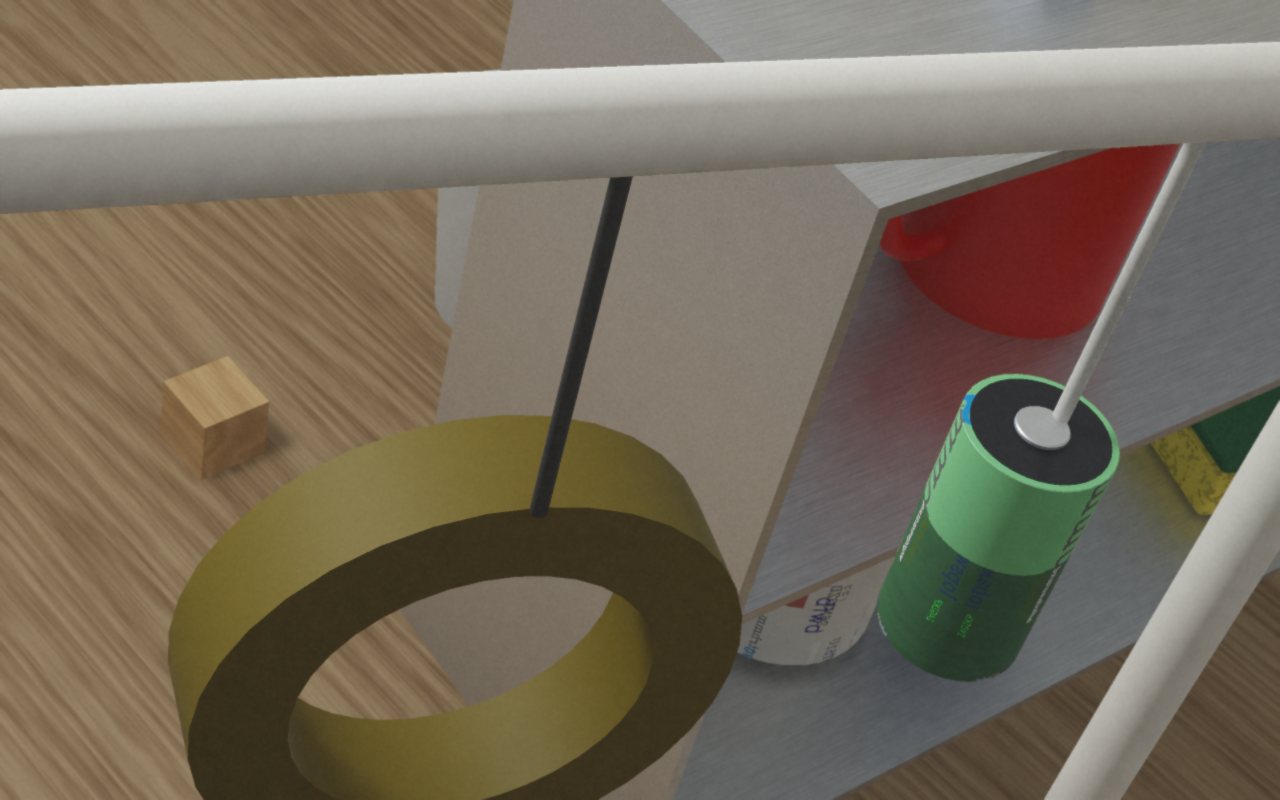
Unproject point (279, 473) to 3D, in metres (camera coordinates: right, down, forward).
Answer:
(-0.152, 0.031, 0.844)

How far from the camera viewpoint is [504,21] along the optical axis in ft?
3.676

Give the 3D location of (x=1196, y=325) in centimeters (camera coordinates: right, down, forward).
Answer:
(21.3, -2.9, 76.6)

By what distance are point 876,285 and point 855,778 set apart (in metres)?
0.196

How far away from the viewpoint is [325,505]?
36.9 centimetres

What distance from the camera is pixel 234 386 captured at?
32.73 inches

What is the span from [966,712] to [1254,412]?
0.232m

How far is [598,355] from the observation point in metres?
0.626

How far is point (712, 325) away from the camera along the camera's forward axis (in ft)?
1.875

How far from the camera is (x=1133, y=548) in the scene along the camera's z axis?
91.0 cm

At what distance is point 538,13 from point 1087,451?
265 mm

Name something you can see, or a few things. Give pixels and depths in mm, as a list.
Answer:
- block (214, 417): 816 mm

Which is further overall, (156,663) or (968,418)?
(156,663)

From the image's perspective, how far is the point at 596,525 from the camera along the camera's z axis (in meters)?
0.375

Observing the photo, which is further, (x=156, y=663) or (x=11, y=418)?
(x=11, y=418)

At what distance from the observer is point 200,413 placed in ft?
2.679

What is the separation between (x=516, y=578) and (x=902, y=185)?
26.2 centimetres

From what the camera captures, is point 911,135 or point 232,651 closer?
point 911,135
